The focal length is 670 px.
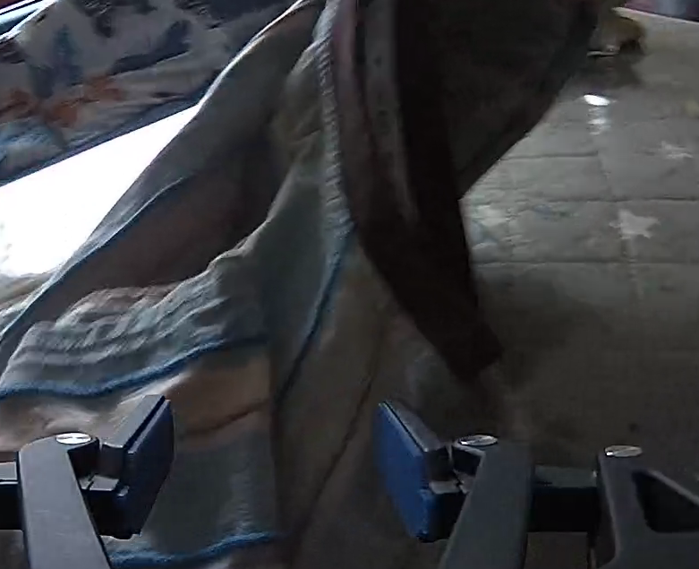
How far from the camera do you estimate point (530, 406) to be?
0.210 m

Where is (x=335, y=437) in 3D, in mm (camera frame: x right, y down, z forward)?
(-4, 45, 194)

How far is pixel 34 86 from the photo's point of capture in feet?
5.247

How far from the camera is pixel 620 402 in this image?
0.203 m

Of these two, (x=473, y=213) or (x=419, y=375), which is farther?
(x=473, y=213)

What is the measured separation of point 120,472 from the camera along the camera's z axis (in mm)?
105

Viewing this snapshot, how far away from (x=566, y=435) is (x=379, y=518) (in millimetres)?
63

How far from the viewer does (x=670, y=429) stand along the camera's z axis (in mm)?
189

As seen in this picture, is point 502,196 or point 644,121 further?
point 644,121

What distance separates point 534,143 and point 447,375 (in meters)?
0.200

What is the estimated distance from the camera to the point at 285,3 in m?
1.954

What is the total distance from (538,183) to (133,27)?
65.85 inches

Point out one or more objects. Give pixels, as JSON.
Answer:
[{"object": "pale blue striped garment", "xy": [181, 193]}]

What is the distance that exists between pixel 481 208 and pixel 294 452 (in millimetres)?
172

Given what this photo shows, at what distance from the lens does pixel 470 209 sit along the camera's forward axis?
32.0 centimetres

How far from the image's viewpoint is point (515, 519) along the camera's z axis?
8.3 centimetres

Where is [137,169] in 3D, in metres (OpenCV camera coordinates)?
(-0.148, -0.080, 0.448)
